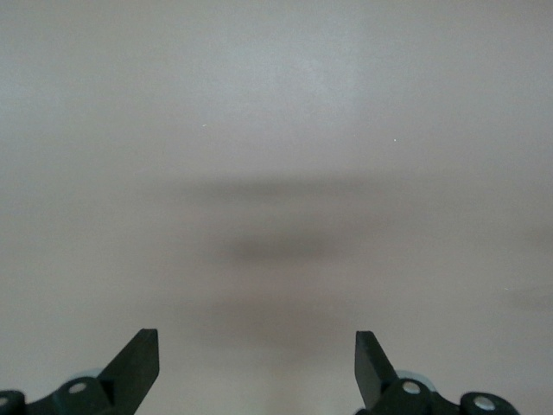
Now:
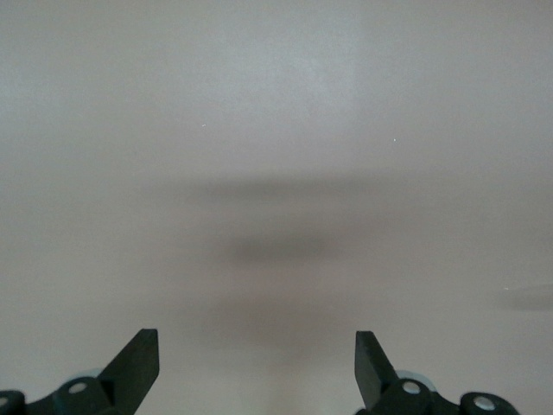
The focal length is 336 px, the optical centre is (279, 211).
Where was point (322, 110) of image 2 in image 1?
[323, 110]
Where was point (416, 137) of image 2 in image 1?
[417, 137]
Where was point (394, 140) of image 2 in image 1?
[394, 140]
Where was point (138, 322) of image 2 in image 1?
[138, 322]
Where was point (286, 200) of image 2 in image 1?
[286, 200]
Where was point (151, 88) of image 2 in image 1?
[152, 88]
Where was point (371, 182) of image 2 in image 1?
[372, 182]
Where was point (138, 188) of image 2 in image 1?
[139, 187]
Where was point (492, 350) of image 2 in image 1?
[493, 350]
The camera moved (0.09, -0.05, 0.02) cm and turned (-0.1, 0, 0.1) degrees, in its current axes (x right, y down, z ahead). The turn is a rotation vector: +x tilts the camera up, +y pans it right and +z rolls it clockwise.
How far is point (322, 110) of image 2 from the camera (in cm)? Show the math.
In image 1: (323, 110)
Lens distortion: small
Corrected for the turn = (323, 110) rotated by (0.1, 0, -0.1) degrees = (323, 109)
Disparity in x = 323 - 322 = 1 px, too small to triangulate
Estimated depth: about 47.4 cm
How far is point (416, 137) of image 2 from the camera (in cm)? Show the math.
In image 1: (417, 137)
Lens distortion: small
Corrected for the turn = (417, 137) rotated by (0.1, 0, -0.1) degrees = (417, 136)
Disparity in x = 417 - 416 = 1 px, too small to triangulate
Estimated depth: about 48.0 cm
